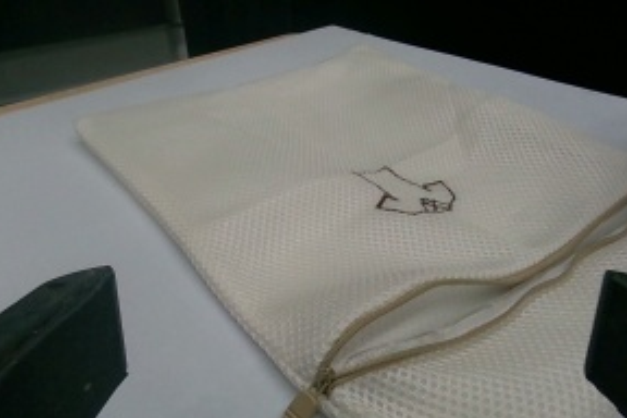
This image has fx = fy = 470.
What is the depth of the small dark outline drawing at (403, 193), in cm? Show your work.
Actual size: about 4.8 cm
Edge pixels: (375, 186), (451, 206)
Size in the image = sqrt((451 - 375)^2 + (206 - 186)^2) = 79 px
Depth = focal length * actual size / size in the image = 470 * 4.8 / 79 = 28.6 cm
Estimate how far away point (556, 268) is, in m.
0.241
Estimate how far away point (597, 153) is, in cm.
31.2
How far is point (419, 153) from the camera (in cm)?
33.8
